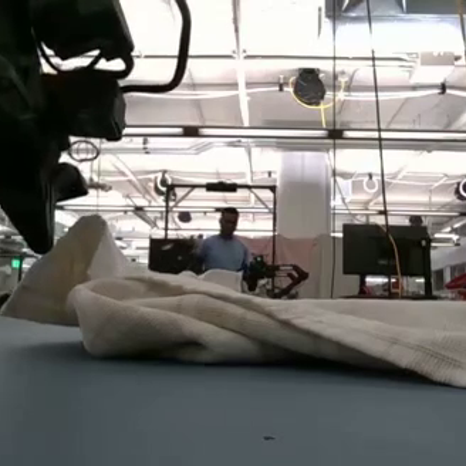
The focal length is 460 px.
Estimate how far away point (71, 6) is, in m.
0.35
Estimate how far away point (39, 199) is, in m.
0.33
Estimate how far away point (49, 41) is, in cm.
37.3
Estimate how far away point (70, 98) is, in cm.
34.4
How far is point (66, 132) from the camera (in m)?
0.39
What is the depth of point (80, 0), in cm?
35.2
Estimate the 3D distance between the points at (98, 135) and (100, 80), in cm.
5.0
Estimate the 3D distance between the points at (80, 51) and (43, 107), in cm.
7.5
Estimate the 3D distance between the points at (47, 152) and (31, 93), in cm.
4.7
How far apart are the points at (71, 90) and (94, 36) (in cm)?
5.7
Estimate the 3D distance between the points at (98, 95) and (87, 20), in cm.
6.4
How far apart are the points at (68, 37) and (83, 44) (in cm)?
1.2
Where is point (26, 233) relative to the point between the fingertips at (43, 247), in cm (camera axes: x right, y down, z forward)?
-1.0, -1.0, -0.6
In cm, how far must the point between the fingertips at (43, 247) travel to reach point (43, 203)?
3.2
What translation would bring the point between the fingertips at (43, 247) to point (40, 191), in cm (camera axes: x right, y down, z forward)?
0.0, -4.1, -0.4
